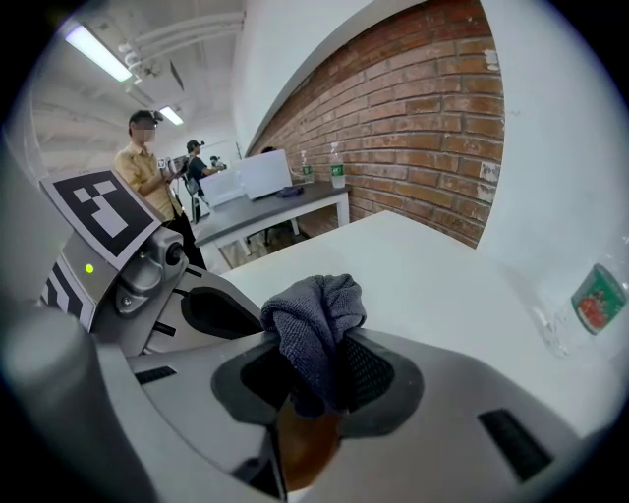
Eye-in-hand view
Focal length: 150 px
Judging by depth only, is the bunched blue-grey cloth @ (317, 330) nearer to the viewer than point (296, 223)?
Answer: yes
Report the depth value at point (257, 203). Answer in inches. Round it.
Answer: The camera sees point (257, 203) at a depth of 30 inches.
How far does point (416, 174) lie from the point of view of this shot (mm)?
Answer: The camera sees point (416, 174) at a depth of 418 millimetres.
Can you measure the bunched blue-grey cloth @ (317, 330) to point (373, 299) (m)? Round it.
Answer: The bunched blue-grey cloth @ (317, 330) and point (373, 299) are 0.13 metres apart.
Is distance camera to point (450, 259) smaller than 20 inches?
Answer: yes
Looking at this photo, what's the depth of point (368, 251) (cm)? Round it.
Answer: Relative to the camera, point (368, 251) sits at a depth of 27 centimetres.
